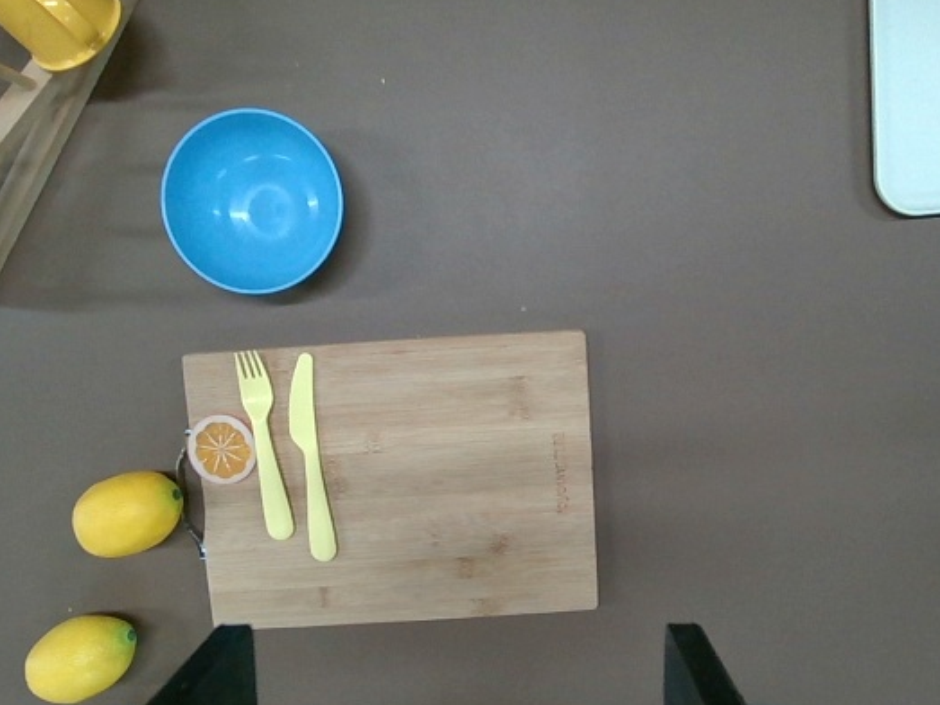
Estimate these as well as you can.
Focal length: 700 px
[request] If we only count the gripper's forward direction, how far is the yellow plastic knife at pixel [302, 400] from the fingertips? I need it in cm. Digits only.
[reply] 40.3
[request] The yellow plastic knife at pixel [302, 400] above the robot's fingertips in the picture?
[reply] yes
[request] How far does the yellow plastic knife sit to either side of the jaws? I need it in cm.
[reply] 15.5 left
